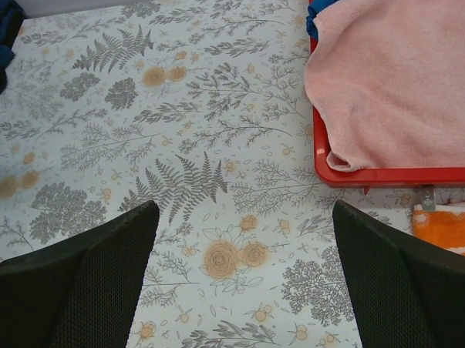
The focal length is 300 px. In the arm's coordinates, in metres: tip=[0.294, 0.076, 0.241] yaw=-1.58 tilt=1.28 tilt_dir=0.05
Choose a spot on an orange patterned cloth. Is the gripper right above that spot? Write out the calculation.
Orange patterned cloth: at (459, 228)
Going straight down, the gripper lands at: (283, 259)
Offset right in the image: about 0.188 m
Offset up in the image: about 0.026 m
Image right, in the arm's axes = (cos(yaw), sin(yaw)) = (cos(-1.58), sin(-1.58)) = (-0.009, -1.000)
Image up, in the arm's axes = (-sin(yaw), cos(yaw)) = (1.000, -0.009)
Move = offset right * image right + offset up * image up = 0.188 * (-0.009, -1.000) + 0.026 * (1.000, -0.009) = (0.024, -0.188) m
New position = tip + move = (0.294, 0.076) + (0.024, -0.188) = (0.318, -0.112) m
Distance to move = sqrt(0.024^2 + (-0.188)^2) = 0.190 m
Lined up (within 0.02 m)? 0.190 >= 0.02, so no
